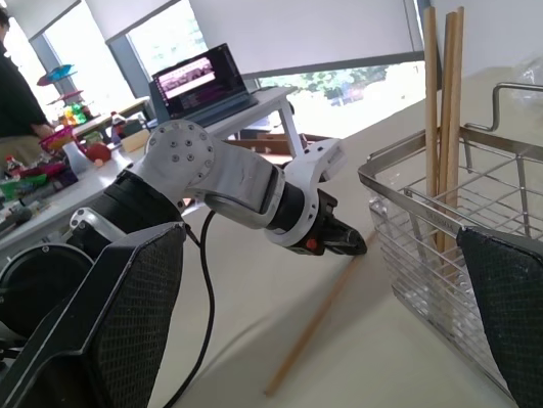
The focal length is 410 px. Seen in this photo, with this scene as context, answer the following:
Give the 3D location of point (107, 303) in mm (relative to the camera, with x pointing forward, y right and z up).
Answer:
(62, -26, -16)

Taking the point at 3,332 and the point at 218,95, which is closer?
the point at 3,332

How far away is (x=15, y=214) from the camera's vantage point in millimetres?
1070

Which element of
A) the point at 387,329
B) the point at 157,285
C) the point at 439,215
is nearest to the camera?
the point at 157,285

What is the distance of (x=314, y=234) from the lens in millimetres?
403

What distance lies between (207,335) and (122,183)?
187 mm

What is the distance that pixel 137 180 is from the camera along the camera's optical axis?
31.7cm

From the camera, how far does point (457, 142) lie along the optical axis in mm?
311

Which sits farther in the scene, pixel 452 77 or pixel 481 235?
pixel 452 77

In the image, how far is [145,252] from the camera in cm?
7.7

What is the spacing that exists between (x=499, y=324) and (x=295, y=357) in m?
0.303

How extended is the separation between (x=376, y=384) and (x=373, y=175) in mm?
163

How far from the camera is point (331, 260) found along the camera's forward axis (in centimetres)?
47.0

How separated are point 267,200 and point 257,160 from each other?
0.123ft

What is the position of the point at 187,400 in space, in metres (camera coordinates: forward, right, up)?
(0.362, -0.077, -0.180)

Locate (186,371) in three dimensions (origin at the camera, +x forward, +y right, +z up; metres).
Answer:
(0.394, -0.084, -0.167)

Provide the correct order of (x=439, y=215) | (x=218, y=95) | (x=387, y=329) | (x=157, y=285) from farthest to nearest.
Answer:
1. (x=218, y=95)
2. (x=387, y=329)
3. (x=439, y=215)
4. (x=157, y=285)

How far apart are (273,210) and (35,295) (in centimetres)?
19.8

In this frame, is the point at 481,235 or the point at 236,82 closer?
the point at 481,235

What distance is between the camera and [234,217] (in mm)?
367

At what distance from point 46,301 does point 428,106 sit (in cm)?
30.9

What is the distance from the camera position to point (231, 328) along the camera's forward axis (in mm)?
426

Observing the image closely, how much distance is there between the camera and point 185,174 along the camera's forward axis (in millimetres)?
327
